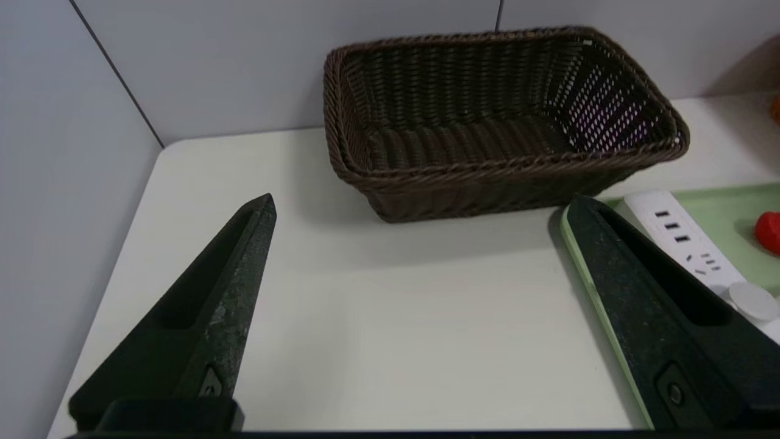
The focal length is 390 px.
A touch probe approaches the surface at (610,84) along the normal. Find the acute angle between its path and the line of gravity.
76°
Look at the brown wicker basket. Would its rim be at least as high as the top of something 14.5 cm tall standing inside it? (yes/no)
no
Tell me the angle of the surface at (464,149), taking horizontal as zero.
1°
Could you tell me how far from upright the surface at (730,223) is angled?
89°
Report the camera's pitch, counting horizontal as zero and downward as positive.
52°
